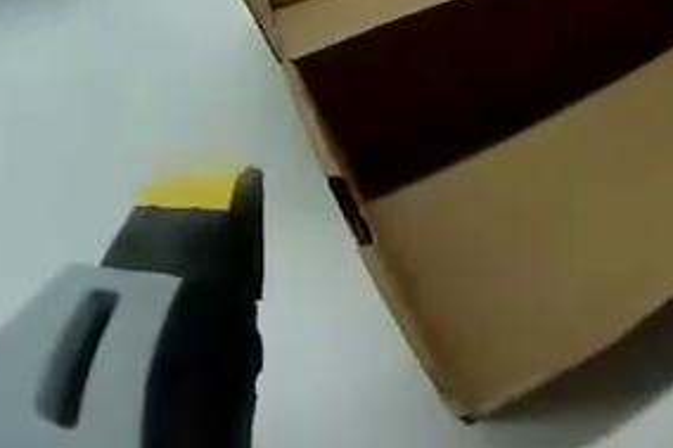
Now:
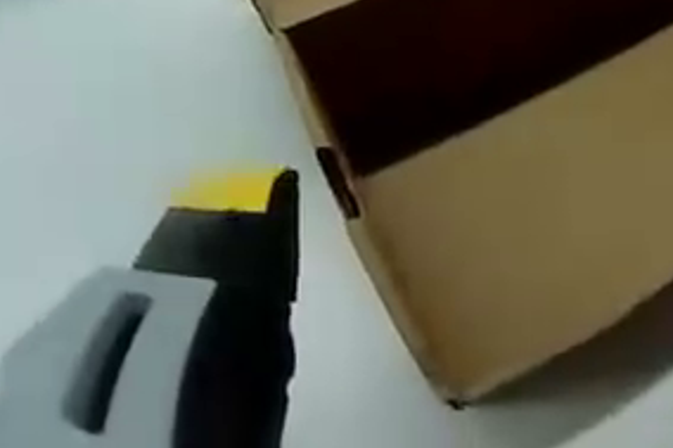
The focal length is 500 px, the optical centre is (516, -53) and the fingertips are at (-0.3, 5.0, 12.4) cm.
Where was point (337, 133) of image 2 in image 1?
[348, 162]
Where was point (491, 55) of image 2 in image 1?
[496, 82]
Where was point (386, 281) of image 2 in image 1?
[400, 305]
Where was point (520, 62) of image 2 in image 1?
[524, 88]
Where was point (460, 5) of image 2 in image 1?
[466, 34]
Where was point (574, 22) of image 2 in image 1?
[576, 49]
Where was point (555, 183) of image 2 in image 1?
[562, 205]
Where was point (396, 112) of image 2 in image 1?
[406, 139]
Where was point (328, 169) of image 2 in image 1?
[340, 198]
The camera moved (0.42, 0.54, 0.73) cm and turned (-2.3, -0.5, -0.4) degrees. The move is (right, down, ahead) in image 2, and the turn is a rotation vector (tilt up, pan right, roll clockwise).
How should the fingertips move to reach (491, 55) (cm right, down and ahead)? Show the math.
Same point in image 1: (496, 82)
Lens distortion: small
With the camera's turn undone = (496, 82) rotated by (2.3, 0.5, 0.4) degrees = (500, 61)
Shift in x = 500 - 491 = 9 px, too small to triangulate
Depth ≈ 26.0 cm
Right of the camera = (x - centre x) × depth / focal length = (491 - 516) × 26.0 / 500 = -1.3 cm
Down from the camera = (y - centre y) × depth / focal length = (55 - (-53)) × 26.0 / 500 = 5.6 cm
From the fingertips = (right, down, depth) - fingertips = (-1.3, 5.6, 26.0) - (-0.3, 5.0, 12.4) = (-1.0, 0.6, 13.6) cm
Between the fingers? no
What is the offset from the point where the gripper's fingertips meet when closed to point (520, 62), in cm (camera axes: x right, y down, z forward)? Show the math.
Same point in image 1: (524, 88)
Lens distortion: small
With the camera's turn undone = (524, 88) rotated by (2.3, 0.5, 0.4) degrees = (527, 67)
Shift in x = 527 - 520 = 7 px, too small to triangulate
Depth ≈ 27.5 cm
Right of the camera ≈ 0.2 cm
Down from the camera ≈ 6.5 cm
From the fingertips = (right, down, depth) - fingertips = (0.2, 6.5, 27.5) - (-0.3, 5.0, 12.4) = (0.5, 1.5, 15.1) cm
Between the fingers? no
